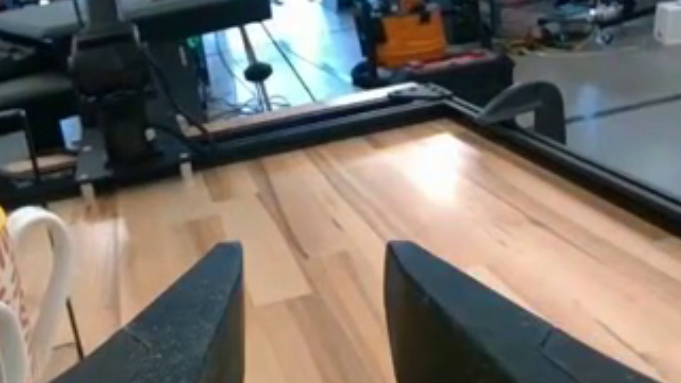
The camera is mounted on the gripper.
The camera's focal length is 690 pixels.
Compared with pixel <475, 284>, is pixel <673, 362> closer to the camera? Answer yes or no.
No.
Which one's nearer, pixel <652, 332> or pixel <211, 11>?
Pixel <652, 332>.
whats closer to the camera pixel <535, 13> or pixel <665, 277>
Pixel <665, 277>.
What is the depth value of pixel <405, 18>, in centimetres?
459 cm.
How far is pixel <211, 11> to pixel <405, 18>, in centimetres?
359 cm.
